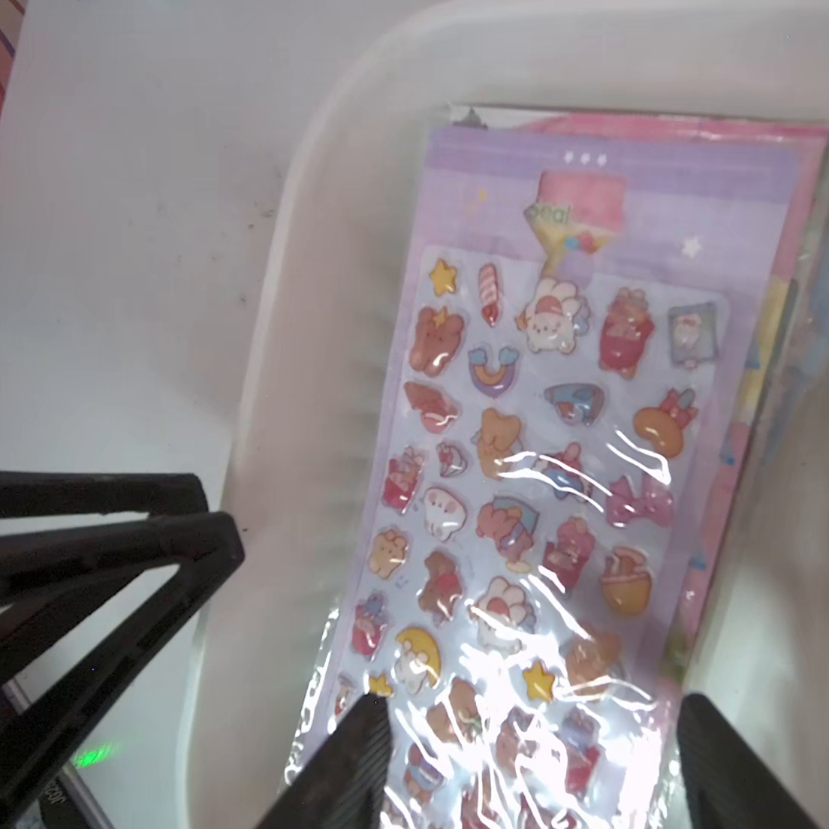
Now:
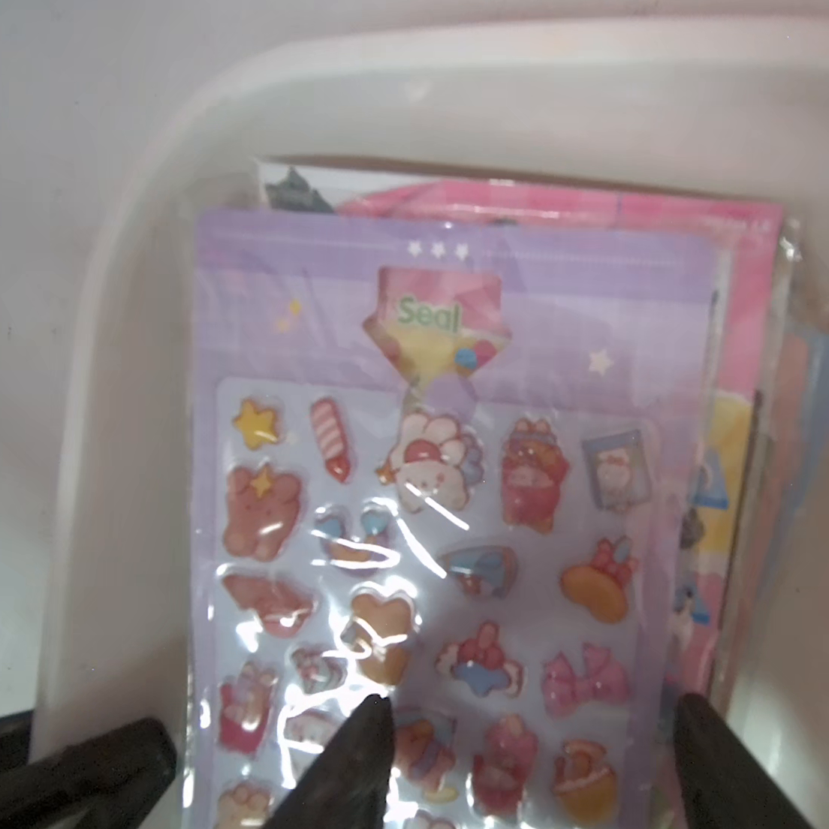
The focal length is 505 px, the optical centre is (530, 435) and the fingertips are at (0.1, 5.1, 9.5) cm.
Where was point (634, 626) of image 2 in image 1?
[686, 462]
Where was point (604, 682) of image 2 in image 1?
[654, 505]
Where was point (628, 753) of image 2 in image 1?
[664, 566]
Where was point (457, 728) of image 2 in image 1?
[539, 519]
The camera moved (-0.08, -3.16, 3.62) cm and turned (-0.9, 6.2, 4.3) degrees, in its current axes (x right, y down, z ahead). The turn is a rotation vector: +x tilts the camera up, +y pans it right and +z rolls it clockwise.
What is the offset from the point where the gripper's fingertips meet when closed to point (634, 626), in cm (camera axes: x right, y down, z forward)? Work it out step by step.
In image 1: (686, 462)
Lens distortion: small
Corrected for the turn = (686, 462) rotated by (0.9, -6.2, -4.3) degrees = (629, 444)
Disparity in y = 444 − 626 = -182 px
Pixels from centre = 444 − 435 = 9 px
Depth = (focal length × move down − pixels from centre × move ahead) / disparity = (505 × (-3.16) − 9 × 3.62) / (-182) = (-1595.8 − 32.58) / (-182) = -1628.38 / (-182) = 8.9 cm
Right of the camera ≈ 1.8 cm
Down from the camera ≈ 3.2 cm
Offset = (right, down, depth) − fingertips = (1.8, 3.2, 8.9) − (0.1, 5.1, 9.5) = (1.7, -1.9, -0.6) cm
Would closing now pinch that exact spot? no
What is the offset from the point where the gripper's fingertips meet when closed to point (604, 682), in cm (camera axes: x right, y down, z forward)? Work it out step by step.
In image 1: (654, 505)
Lens distortion: small
Corrected for the turn = (654, 505) rotated by (0.9, -6.2, -4.3) degrees = (602, 488)
Disparity in y = 488 − 682 = -194 px
Pixels from centre = 488 − 435 = 53 px
Depth = (focal length × move down − pixels from centre × move ahead) / disparity = (505 × (-3.16) − 53 × 3.62) / (-194) = (-1595.8 − 191.86) / (-194) = -1787.66 / (-194) = 9.2 cm
Right of the camera ≈ 1.4 cm
Down from the camera ≈ 4.2 cm
Offset = (right, down, depth) − fingertips = (1.4, 4.2, 9.2) − (0.1, 5.1, 9.5) = (1.3, -0.9, -0.3) cm
Would closing now pinch that exact spot? yes
